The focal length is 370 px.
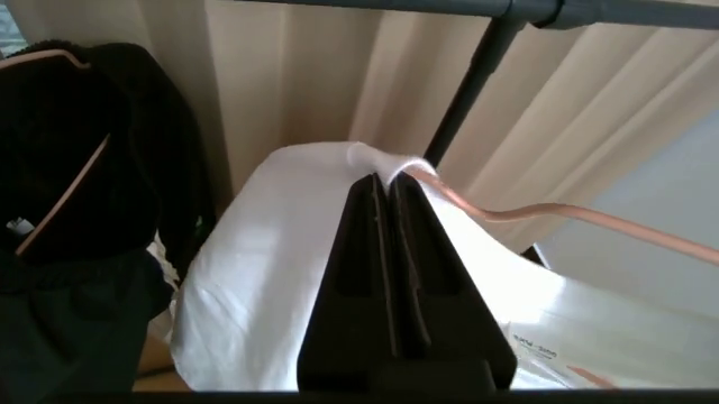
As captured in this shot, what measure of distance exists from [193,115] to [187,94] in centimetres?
3.3

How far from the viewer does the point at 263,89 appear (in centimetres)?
52.1

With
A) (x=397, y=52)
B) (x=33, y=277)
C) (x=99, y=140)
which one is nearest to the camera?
(x=33, y=277)

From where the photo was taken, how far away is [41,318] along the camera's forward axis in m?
0.28

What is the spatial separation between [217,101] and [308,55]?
0.473 ft

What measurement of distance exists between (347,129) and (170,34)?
294 millimetres

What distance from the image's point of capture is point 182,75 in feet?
1.55

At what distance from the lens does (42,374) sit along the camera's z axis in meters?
0.28

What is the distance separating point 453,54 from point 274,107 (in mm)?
281

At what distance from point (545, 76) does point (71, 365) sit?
0.72 meters

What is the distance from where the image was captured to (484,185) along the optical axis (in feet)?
2.93

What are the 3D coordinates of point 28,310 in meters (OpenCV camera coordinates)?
(-0.245, 0.081, 0.269)

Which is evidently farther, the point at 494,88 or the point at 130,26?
the point at 494,88

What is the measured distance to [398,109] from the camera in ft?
2.00

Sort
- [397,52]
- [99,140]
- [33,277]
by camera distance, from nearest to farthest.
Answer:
[33,277] → [99,140] → [397,52]

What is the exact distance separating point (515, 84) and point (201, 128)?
0.51m

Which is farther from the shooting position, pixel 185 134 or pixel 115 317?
pixel 185 134

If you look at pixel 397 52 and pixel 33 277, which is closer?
pixel 33 277

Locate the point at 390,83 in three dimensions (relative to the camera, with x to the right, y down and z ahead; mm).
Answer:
(53, -184, 561)

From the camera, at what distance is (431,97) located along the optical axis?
0.60m

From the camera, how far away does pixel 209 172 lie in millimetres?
624

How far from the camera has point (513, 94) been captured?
2.073 feet

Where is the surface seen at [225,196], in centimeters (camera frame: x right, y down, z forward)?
(-25.0, -1.1, 69.5)
